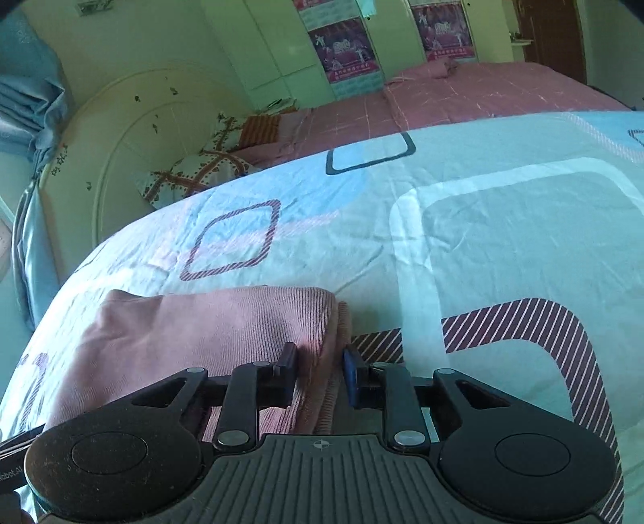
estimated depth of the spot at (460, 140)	280 mm.
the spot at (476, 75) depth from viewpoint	1057 mm.
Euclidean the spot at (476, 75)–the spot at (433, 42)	808 mm.
